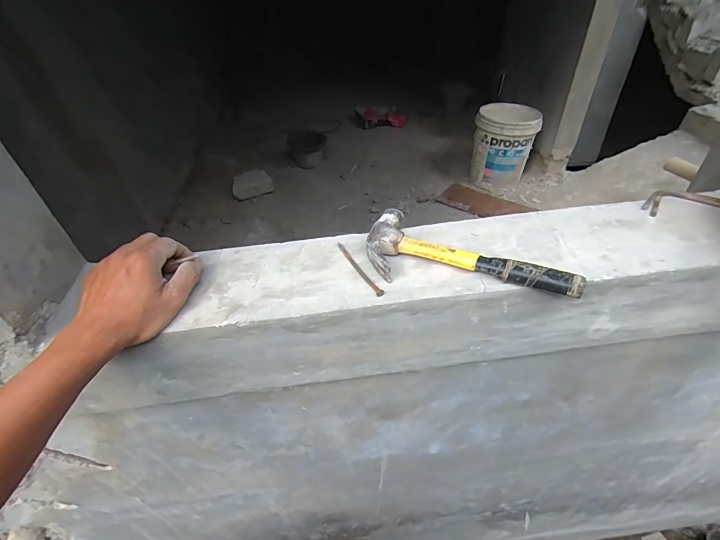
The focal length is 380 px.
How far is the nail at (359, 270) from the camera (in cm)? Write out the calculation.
Endpoints: (337, 245), (382, 295)
Real size ≈ 7.4 cm
Apparent size = sqrt((382 - 337)^2 + (295 - 245)^2) = 67 px
Depth = focal length * real size / apparent size = 380 * 7.4 / 67 = 42.0 cm
